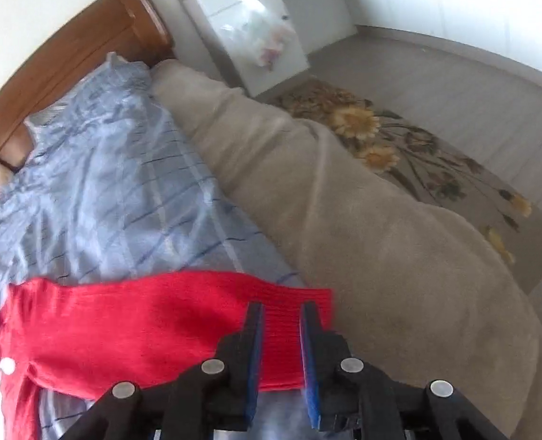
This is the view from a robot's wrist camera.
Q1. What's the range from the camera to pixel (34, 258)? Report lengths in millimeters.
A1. Approximately 400 millimeters

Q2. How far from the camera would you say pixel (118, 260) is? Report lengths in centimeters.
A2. Approximately 26.1 centimeters

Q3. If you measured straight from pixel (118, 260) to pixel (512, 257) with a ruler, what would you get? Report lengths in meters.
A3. Approximately 0.834 meters

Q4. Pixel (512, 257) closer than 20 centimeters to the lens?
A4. No

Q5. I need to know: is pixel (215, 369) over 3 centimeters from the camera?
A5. Yes

